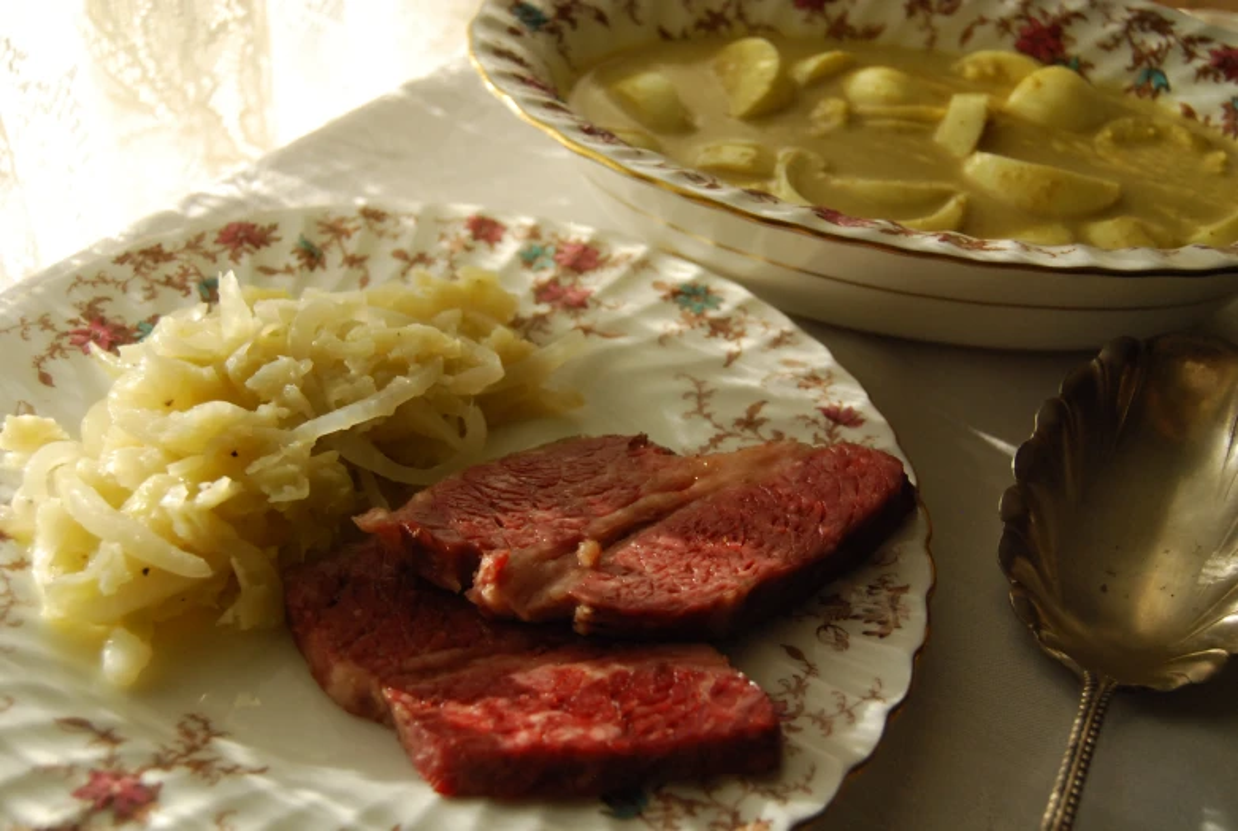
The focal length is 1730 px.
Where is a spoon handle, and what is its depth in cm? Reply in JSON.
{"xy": [1078, 754], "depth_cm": 35.3}
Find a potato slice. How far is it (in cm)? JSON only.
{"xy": [1040, 186], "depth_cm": 50.8}
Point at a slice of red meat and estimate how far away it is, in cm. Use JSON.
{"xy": [649, 532], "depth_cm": 39.7}
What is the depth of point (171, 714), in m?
0.359
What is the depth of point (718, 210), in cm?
45.4
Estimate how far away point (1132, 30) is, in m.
0.594
